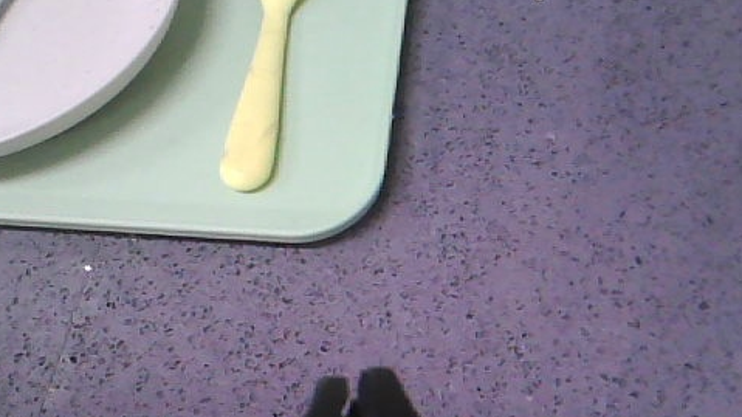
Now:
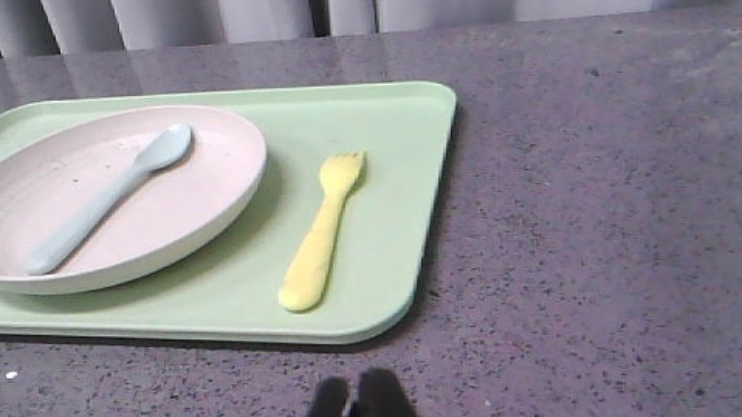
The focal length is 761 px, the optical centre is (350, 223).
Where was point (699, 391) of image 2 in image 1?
[702, 304]
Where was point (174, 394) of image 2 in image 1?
[109, 301]
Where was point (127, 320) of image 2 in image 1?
[38, 201]
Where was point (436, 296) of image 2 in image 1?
[407, 168]
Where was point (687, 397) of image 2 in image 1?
[688, 312]
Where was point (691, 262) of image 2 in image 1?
[703, 124]
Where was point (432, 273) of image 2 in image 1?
[403, 134]
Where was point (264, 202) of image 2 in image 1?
[188, 15]
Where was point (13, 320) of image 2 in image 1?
out of view
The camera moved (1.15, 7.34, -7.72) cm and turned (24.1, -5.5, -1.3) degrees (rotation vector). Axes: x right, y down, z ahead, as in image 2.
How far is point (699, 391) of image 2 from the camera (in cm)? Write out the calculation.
Same point in image 1: (702, 304)
Lens distortion: small
With the camera's turn undone = (702, 304) rotated by (-24.1, 5.5, 1.3) degrees = (855, 693)
Parallax in y = 693 − 391 = 302 px
Pixels from centre = 693 − 223 = 470 px
Depth = (focal length × move down − pixels from centre × move ahead) ÷ parallax = (761 × 7.34 − 470 × (-7.72)) ÷ 302 = (5585.74 − (-3628.4)) ÷ 302 = 9214.14 ÷ 302 = 30.5 cm
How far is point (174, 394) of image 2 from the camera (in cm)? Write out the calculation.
Same point in image 1: (109, 301)
Lens distortion: small
With the camera's turn undone = (109, 301) rotated by (-24.1, 5.5, 1.3) degrees = (154, 648)
Parallax in y = 648 − 394 = 254 px
Pixels from centre = 648 − 223 = 425 px
Depth = (focal length × move down − pixels from centre × move ahead) ÷ parallax = (761 × 7.34 − 425 × (-7.72)) ÷ 254 = (5585.74 − (-3281)) ÷ 254 = 8866.74 ÷ 254 = 34.9 cm
